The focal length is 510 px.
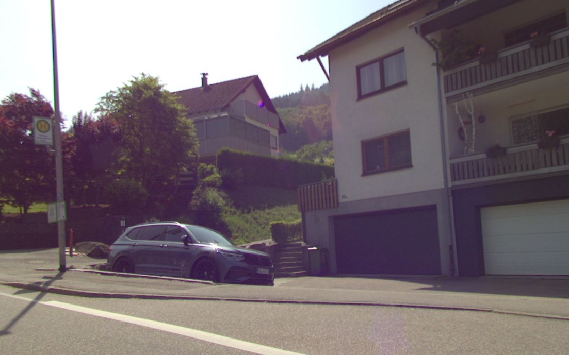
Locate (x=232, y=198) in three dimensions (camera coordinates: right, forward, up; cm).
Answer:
(-308, 3078, -125)

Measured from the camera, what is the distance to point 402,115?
1744 centimetres

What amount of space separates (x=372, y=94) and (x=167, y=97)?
1417 cm

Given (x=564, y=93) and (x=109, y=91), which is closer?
(x=564, y=93)

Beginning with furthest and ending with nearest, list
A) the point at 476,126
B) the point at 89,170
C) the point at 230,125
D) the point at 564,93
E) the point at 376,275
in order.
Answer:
1. the point at 230,125
2. the point at 89,170
3. the point at 376,275
4. the point at 476,126
5. the point at 564,93

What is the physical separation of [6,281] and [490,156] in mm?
12696

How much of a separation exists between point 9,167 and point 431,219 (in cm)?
1871

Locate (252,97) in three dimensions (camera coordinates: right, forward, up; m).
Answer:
(-2.85, 46.11, 6.86)

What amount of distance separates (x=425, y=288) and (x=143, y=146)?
21.6 metres

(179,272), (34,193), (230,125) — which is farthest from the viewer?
(230,125)

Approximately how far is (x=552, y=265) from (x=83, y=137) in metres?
22.0

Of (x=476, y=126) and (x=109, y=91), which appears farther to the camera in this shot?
(x=109, y=91)

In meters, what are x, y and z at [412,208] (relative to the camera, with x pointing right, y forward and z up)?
(4.32, 17.22, -1.01)

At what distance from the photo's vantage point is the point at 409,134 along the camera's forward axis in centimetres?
1772

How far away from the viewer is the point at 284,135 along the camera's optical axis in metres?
50.5

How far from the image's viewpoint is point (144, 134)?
27.5m

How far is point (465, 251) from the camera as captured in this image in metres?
15.3

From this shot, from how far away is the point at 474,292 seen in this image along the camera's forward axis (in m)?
12.1

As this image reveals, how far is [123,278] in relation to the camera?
11.7 m

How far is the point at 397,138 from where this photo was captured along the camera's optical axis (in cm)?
1813

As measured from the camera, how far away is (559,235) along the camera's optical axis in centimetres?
1362

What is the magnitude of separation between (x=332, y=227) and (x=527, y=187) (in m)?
7.94

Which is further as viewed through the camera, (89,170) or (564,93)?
(89,170)
